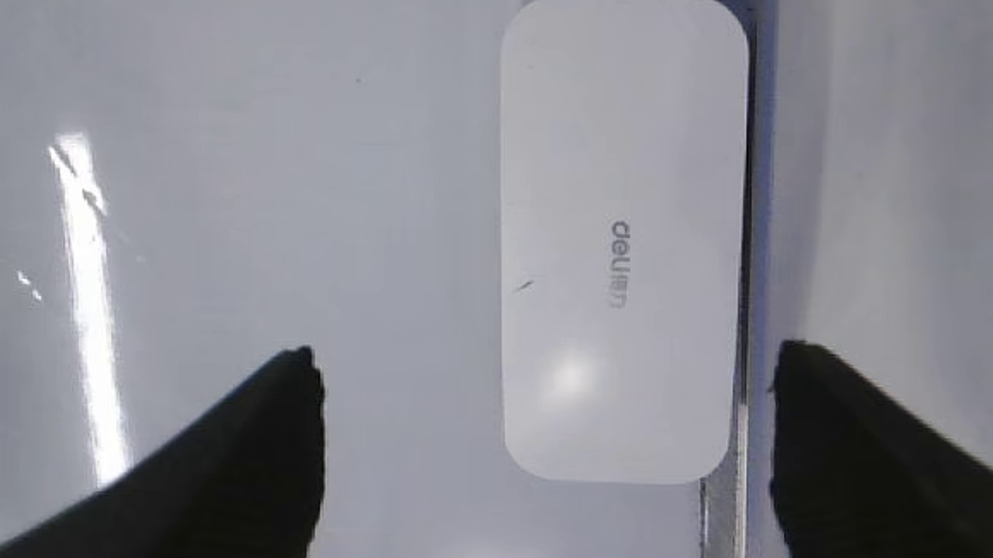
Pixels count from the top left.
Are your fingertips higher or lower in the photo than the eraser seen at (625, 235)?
The fingertips are lower in the photo.
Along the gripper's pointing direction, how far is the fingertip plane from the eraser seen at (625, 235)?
Still 89 mm.
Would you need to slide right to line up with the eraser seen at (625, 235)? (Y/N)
Y.
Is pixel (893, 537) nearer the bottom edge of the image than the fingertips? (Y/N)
Y.
